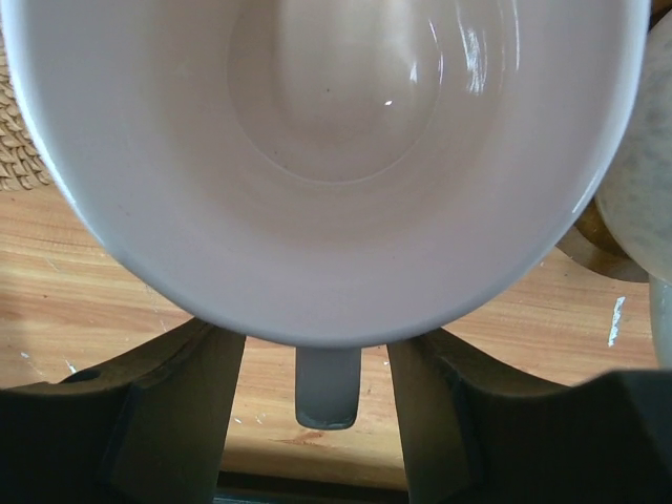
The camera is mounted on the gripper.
| the tan woven coaster @ [22, 167] left-right offset | 11.0 centimeters to the left |
| fingertips to the tan woven coaster @ [22, 167] along approach axis | 4.0 centimeters |
